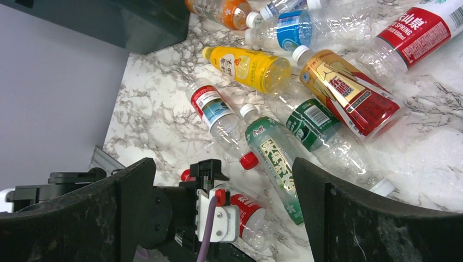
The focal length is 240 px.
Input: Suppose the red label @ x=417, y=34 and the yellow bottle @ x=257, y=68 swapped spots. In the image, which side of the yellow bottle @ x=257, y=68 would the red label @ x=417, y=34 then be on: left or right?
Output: Left
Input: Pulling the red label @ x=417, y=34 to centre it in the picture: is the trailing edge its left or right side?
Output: Right
